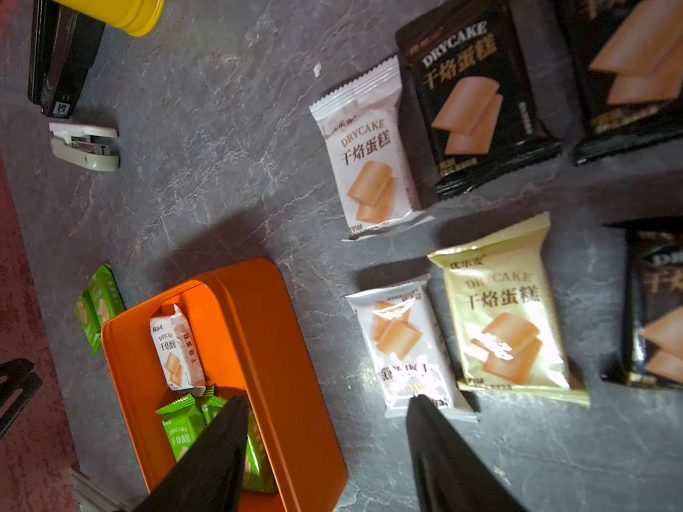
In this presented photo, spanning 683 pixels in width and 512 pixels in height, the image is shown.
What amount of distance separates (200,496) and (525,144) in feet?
0.534

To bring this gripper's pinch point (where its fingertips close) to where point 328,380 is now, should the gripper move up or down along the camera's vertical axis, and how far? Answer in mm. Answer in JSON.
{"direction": "down", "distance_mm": 39}

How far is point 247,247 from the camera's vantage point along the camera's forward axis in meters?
0.237

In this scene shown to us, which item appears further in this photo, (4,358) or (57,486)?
(57,486)

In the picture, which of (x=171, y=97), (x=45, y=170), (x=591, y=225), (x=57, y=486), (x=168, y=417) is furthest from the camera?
(x=57, y=486)

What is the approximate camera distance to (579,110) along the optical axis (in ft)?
0.432

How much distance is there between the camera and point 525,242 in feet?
0.449

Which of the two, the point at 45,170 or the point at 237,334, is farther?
the point at 45,170

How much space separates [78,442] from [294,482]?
2.005 feet

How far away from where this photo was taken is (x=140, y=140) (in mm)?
283

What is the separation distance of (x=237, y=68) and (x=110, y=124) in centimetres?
20.2

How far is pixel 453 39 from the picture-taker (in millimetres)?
135

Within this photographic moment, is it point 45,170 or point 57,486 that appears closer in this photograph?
point 45,170

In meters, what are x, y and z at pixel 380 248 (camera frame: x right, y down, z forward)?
(0.024, -0.004, 0.185)

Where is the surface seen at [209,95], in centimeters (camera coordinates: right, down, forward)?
(-11.0, -12.4, 23.0)

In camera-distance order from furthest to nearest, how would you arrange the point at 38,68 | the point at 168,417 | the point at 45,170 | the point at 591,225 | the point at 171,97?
the point at 45,170 → the point at 38,68 → the point at 168,417 → the point at 171,97 → the point at 591,225

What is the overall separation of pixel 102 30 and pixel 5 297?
1.795 ft

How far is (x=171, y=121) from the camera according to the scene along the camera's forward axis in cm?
25.7

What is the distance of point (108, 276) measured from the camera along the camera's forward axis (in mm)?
347

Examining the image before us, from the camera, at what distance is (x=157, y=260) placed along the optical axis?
30.2cm

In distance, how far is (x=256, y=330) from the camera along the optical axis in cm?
18.9

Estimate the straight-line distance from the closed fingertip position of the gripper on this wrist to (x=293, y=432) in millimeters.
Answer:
117

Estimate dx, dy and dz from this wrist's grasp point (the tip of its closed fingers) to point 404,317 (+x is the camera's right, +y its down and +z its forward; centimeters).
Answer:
(4.1, -1.6, 7.3)

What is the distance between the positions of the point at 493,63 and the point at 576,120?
1.71 inches

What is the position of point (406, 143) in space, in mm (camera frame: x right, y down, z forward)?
(36, -60, 167)

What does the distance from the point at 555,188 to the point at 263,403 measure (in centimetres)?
19.2

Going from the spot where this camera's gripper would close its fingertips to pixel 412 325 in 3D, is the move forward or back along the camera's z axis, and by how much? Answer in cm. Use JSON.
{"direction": "forward", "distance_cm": 7.2}
